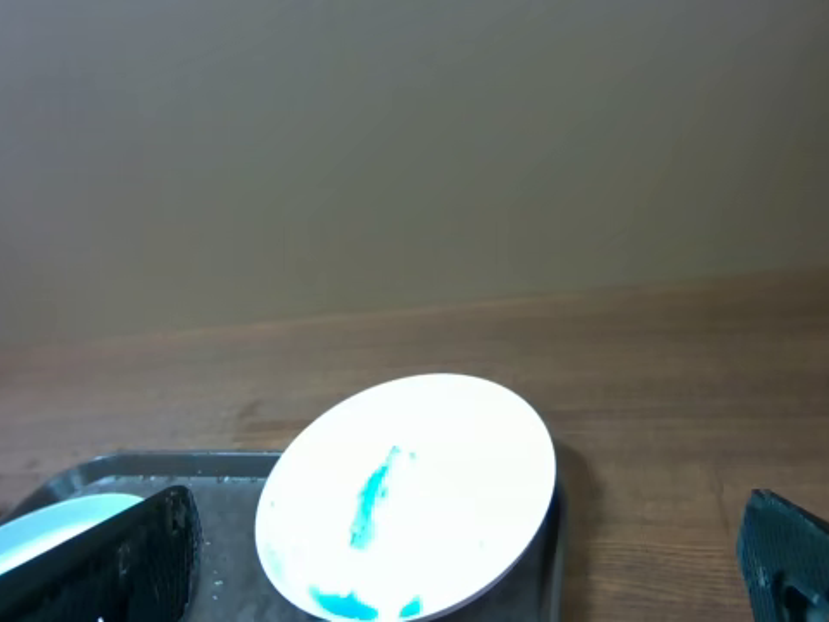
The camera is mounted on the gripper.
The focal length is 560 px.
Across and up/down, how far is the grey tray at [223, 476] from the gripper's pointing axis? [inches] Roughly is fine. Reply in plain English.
To line the gripper up with the grey tray at [223, 476] in its own frame, it should move 7 inches to the left and 9 inches down.
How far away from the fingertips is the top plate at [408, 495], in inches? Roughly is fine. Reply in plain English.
The gap between the jaw tips and the top plate at [408, 495] is about 11 inches.
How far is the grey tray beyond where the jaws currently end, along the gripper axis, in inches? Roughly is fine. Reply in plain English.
The approach depth from the fingertips to the grey tray is about 10 inches.
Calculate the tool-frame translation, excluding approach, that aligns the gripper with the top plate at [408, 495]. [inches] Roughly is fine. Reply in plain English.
The alignment correction needed for the top plate at [408, 495] in the gripper's frame is 2 inches to the left and 7 inches down.
